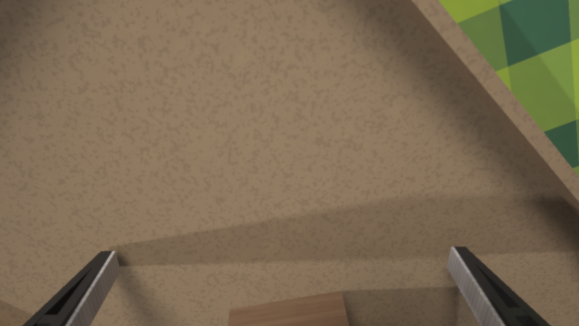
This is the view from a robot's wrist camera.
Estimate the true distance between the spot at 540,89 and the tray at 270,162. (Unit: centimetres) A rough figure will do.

I get 7 cm.

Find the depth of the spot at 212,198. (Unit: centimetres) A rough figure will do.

10 cm, roughly.

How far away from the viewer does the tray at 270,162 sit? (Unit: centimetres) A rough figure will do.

I'd say 9 cm.

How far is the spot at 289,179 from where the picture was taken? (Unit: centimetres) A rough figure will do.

Around 9 cm.

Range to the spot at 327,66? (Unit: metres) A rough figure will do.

Maybe 0.08 m.

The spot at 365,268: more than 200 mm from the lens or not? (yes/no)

no

